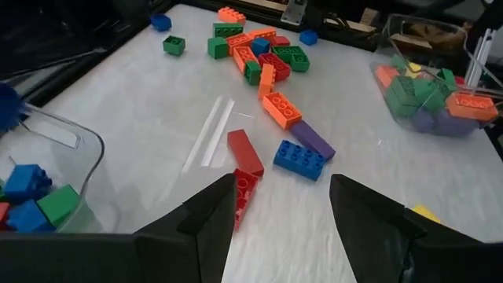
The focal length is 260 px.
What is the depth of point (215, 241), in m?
0.08
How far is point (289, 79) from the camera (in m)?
0.50
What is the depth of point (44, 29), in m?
0.15
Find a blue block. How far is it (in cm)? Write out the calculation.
Position in the image: (299, 158)
Edges: (278, 150), (322, 169)
Span in pixels = √((322 - 278)² + (169 - 150)²) = 48 px
Actual span ≈ 6.3 cm
Distance from the camera = focal length · actual span / span in pixels = 260 · 6.3 / 48 = 34.1 cm
